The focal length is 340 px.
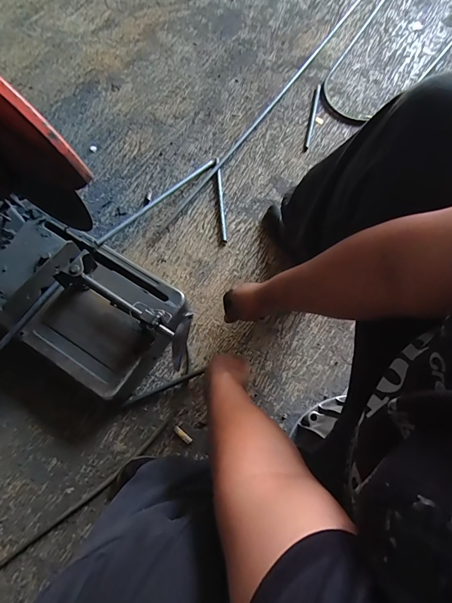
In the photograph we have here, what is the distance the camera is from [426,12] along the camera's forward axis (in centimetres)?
117.6

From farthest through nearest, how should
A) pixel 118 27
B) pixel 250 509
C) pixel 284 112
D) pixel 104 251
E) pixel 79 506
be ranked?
pixel 118 27
pixel 284 112
pixel 104 251
pixel 79 506
pixel 250 509

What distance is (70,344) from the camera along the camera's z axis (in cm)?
64.9

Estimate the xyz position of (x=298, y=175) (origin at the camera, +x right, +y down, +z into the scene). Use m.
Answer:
(0.192, -0.335, 0.895)

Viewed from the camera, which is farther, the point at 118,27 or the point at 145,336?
the point at 118,27

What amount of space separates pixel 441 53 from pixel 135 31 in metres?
1.00

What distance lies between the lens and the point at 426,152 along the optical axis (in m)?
0.37

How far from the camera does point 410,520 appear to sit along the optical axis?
0.483 feet

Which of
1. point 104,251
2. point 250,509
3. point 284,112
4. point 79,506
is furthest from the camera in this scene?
point 284,112

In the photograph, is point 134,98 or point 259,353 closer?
point 259,353

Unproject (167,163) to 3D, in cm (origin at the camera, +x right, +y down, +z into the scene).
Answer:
(-15.4, -36.7, 89.5)

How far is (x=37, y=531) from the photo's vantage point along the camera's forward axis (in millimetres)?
589

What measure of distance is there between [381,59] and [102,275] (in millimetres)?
1099

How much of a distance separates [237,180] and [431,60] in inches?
32.03

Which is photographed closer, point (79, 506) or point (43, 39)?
point (79, 506)

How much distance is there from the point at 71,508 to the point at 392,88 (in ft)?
4.44

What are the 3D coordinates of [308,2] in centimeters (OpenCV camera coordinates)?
(28.8, -104.8, 118.3)

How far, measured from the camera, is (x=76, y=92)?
987 millimetres

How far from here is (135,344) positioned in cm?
64.4

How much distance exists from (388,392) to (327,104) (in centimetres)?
97.5

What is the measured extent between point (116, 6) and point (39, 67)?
14.53 inches

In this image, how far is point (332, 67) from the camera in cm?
106.4

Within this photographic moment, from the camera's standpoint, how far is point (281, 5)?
1.14 metres
